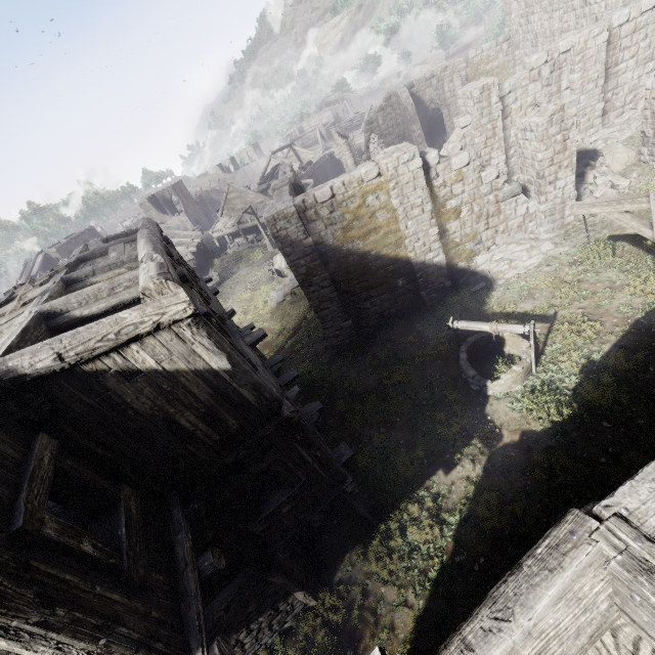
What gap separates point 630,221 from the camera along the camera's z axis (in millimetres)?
5578

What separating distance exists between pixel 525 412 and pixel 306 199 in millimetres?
9925

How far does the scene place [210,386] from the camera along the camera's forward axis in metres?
5.04

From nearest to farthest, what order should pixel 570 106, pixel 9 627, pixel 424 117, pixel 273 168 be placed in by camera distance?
pixel 9 627 < pixel 570 106 < pixel 424 117 < pixel 273 168

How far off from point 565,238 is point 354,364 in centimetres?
990

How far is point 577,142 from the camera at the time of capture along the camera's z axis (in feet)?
53.6

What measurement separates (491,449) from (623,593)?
7.89m

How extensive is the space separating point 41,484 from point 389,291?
13.1 metres

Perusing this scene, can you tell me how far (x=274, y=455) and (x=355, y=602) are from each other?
454 cm

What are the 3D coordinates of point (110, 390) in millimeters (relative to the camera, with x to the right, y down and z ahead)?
(-2957, 856, 4453)

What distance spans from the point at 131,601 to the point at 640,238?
1544cm

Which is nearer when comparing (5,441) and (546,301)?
(5,441)

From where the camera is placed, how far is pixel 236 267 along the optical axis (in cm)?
3425

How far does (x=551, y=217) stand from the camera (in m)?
13.2

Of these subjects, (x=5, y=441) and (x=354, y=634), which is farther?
(x=354, y=634)

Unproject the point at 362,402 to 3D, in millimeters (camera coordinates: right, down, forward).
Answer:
(1423, 3033, 13203)

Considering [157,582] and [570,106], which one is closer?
[157,582]

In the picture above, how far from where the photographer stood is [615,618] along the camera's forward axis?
1467mm

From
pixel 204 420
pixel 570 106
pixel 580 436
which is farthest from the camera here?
pixel 570 106

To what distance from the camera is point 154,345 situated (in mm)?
4504

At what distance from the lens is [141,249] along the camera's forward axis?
254 inches

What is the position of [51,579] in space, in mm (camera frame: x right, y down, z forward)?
(-2446, 2237, 2904)

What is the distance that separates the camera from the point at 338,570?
8.29m
